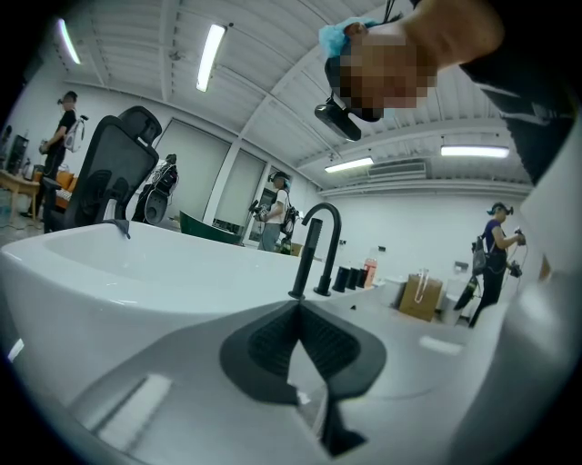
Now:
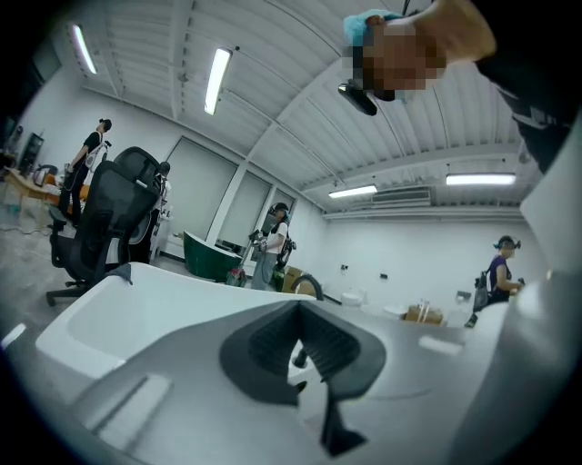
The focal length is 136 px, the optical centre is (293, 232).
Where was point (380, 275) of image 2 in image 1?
[378, 248]
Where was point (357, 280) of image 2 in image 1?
[356, 253]
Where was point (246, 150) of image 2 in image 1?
[239, 127]
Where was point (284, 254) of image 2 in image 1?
[286, 223]
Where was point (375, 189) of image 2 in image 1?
[371, 161]
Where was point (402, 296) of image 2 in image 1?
[401, 267]
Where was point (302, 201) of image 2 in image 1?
[297, 178]
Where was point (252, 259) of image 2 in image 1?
[250, 238]
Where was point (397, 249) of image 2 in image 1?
[394, 222]
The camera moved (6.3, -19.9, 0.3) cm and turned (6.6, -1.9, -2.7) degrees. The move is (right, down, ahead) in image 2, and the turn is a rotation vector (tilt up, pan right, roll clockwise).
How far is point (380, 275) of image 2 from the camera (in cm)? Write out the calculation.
In image 1: (378, 248)
Lens distortion: too large to triangulate
Depth ≈ 276.7 cm
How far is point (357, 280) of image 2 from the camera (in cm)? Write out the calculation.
In image 1: (356, 253)
Lens distortion: small
With the camera's turn undone = (356, 253) rotated by (-6.6, 1.9, 2.7) degrees = (362, 273)
Shift in y = 273 - 280 = -7 px, too small to triangulate
Depth ≈ 313.4 cm
